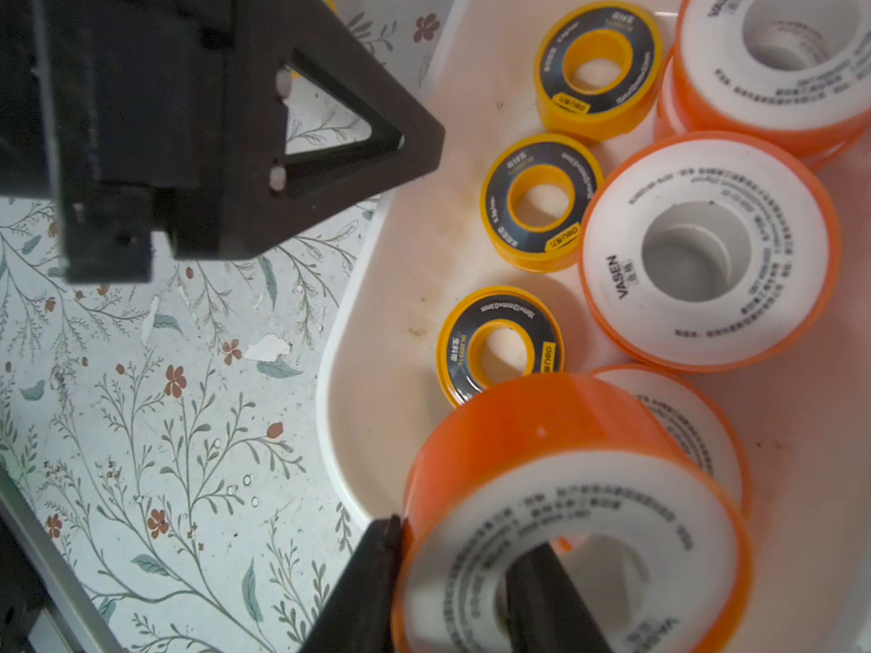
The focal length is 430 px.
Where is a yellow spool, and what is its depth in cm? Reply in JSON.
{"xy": [611, 31], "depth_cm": 18.8}
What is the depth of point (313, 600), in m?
0.21
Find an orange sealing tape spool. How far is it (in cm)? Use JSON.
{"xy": [552, 459], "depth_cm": 7.2}
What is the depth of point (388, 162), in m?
0.13
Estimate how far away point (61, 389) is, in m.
0.30
